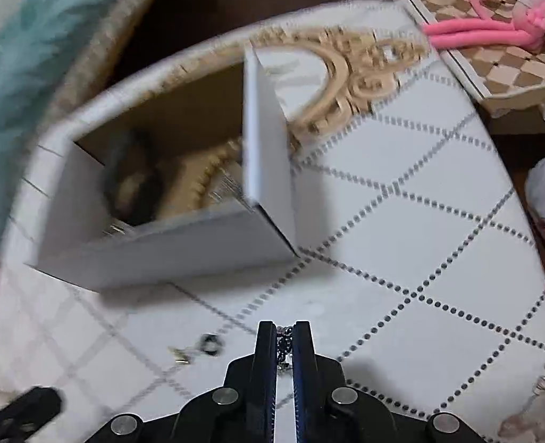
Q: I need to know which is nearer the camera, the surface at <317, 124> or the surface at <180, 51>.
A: the surface at <317, 124>
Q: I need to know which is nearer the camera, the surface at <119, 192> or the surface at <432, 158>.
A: the surface at <432, 158>
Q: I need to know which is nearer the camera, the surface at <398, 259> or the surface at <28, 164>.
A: the surface at <398, 259>
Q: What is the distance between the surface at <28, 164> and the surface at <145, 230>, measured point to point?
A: ~484 mm
